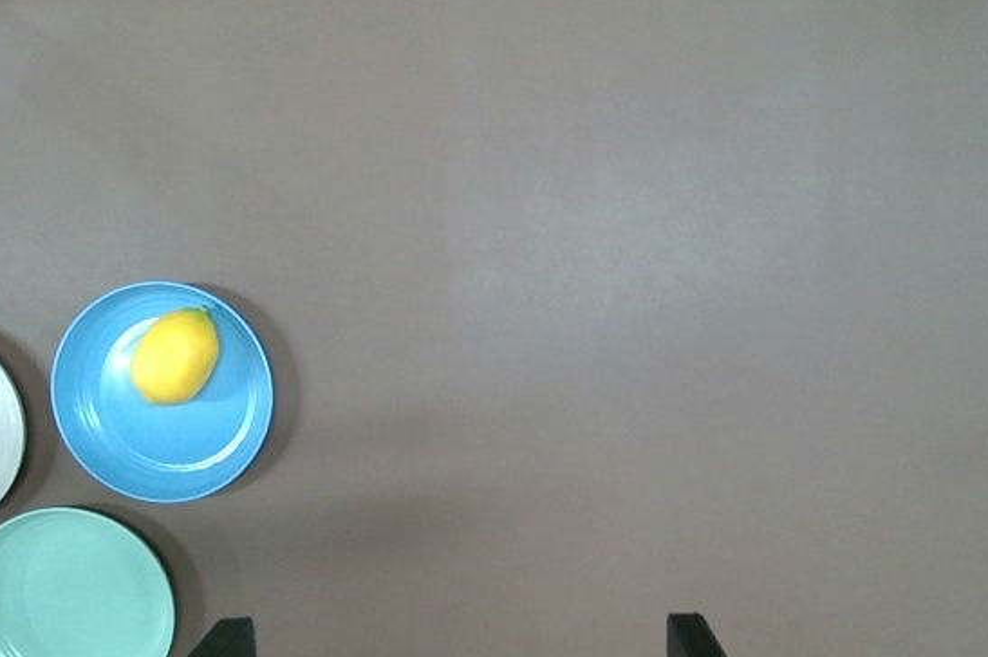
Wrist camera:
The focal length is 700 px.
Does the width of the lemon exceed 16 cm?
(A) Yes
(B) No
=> (B)
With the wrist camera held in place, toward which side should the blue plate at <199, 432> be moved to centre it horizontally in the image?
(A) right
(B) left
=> (A)
